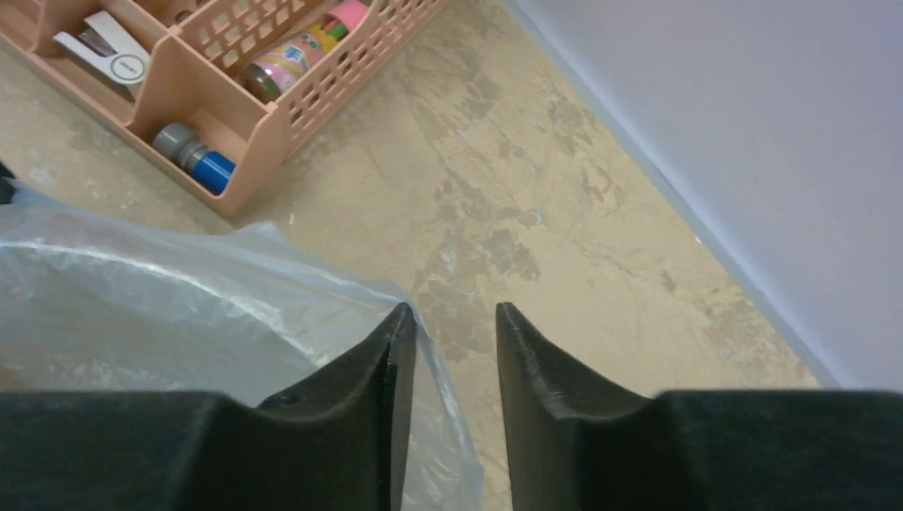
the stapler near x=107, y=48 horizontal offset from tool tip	25.2cm to the left
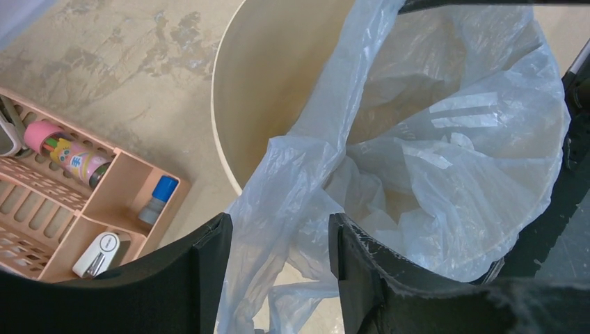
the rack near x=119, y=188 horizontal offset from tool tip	21.7cm to the left
